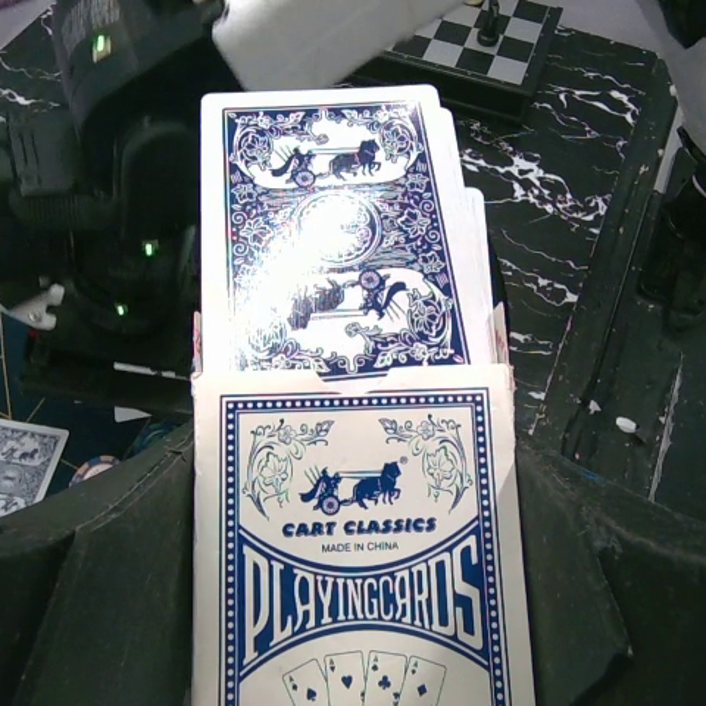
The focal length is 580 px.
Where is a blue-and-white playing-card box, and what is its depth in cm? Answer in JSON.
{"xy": [361, 540], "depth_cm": 11.1}
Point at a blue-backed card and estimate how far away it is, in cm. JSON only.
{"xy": [340, 241], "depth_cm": 13.7}
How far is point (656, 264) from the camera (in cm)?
53.5
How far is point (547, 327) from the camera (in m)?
0.51
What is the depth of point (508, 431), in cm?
11.7
